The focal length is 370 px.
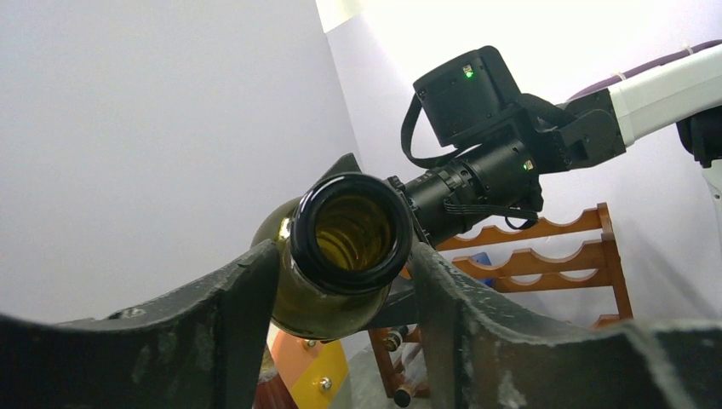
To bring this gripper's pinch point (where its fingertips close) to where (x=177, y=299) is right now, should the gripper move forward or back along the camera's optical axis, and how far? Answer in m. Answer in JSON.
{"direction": "back", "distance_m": 0.061}

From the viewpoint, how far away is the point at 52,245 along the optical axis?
0.556 metres

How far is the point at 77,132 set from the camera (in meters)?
0.595

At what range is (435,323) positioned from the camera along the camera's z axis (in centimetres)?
11.7

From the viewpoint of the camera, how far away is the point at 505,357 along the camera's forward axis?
62mm

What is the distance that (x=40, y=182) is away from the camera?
0.554 meters

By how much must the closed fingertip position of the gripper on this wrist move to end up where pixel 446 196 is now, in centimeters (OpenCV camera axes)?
(7.1, -2.5, 12.8)

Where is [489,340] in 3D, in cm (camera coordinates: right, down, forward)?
(2.5, 2.6, 7.0)

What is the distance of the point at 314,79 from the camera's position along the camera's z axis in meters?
1.028

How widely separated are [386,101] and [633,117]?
0.732 meters

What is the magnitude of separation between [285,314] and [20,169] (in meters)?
0.611

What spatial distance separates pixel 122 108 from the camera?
2.131 ft

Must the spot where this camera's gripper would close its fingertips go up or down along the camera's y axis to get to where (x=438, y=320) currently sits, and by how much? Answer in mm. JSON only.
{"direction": "down", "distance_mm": 18}

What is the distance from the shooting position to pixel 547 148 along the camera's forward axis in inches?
11.54

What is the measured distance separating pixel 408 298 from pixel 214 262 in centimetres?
58.7

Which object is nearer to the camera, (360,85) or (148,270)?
(148,270)

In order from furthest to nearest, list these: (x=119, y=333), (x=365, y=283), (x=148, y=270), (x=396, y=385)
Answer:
(x=396, y=385) > (x=148, y=270) > (x=365, y=283) > (x=119, y=333)

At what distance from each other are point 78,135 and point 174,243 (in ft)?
0.771

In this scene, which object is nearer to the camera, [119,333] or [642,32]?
[119,333]

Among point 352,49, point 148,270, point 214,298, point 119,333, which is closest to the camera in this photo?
point 119,333

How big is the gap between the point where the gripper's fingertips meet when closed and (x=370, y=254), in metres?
0.012

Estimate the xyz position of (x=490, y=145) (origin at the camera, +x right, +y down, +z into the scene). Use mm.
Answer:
(104, -49, 292)

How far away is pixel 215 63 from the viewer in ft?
2.635

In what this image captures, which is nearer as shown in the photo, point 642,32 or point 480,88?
point 480,88

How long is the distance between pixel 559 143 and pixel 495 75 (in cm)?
7.3

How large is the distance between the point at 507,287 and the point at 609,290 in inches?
8.34

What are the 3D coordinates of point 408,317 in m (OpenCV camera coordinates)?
(0.033, 0.075, 0.251)
